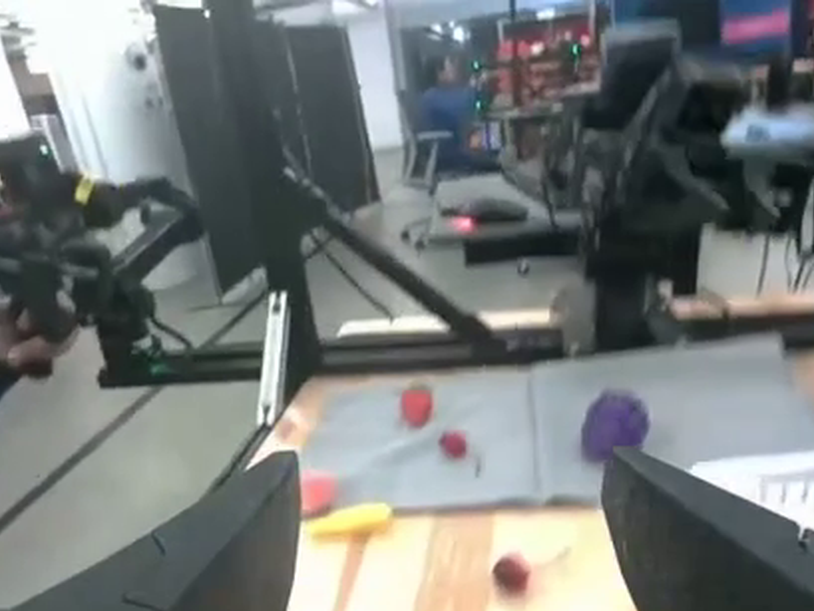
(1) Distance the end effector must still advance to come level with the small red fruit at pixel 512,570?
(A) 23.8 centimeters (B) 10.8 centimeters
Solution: (A) 23.8 centimeters
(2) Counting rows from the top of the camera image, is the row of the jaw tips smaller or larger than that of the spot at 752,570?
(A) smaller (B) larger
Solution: (A) smaller
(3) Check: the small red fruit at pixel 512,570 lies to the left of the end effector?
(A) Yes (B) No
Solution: (B) No
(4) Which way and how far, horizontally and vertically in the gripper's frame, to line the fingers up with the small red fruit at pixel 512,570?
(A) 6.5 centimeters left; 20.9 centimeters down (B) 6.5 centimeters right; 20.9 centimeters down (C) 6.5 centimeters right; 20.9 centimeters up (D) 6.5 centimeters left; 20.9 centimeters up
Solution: (B) 6.5 centimeters right; 20.9 centimeters down
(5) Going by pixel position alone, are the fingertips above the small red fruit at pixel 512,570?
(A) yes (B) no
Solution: (A) yes
